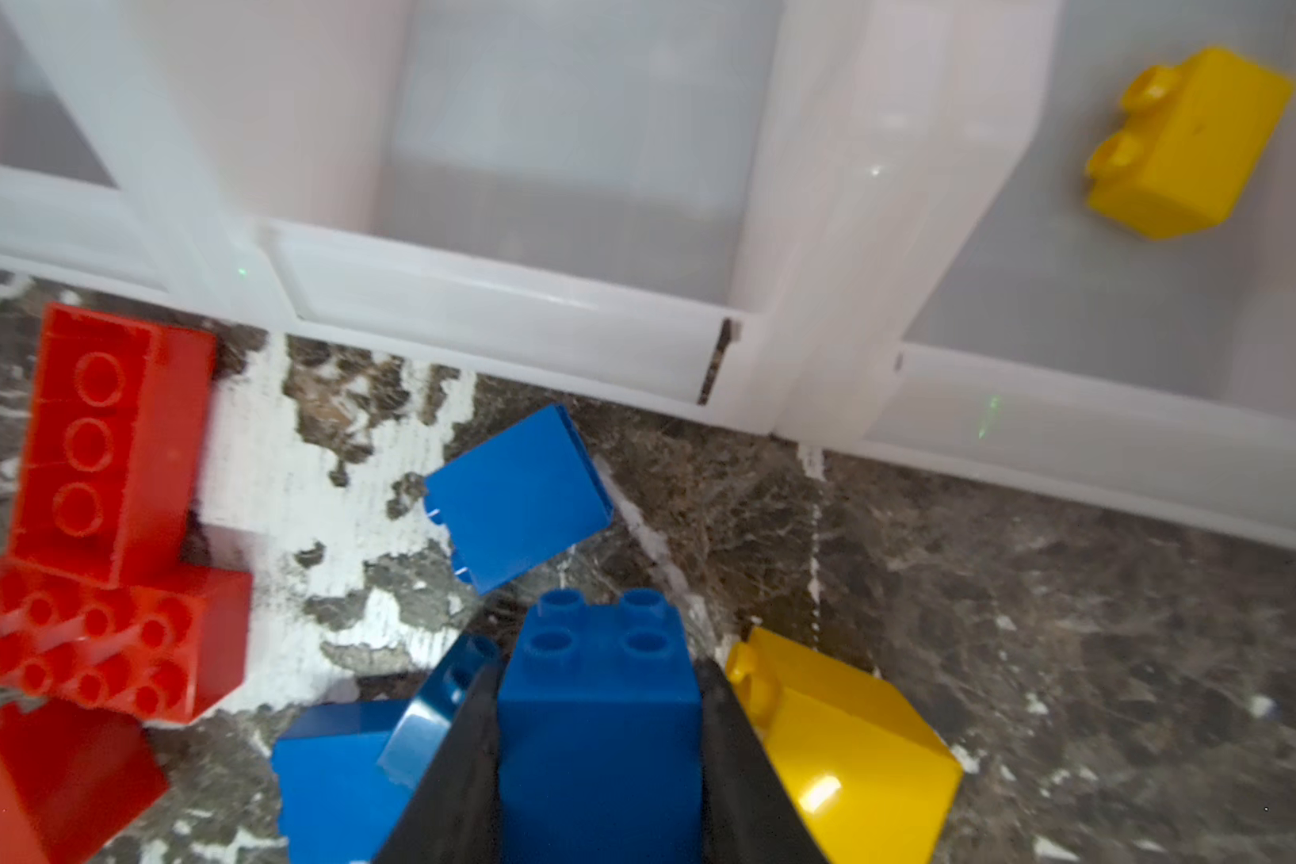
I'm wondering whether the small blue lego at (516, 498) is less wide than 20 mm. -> no
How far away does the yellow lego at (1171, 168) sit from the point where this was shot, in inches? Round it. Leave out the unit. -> 5
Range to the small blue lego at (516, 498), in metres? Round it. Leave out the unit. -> 0.13
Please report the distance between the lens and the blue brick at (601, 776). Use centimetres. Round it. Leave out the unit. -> 7
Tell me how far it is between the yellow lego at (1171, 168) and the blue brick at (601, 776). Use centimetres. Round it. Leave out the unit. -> 16
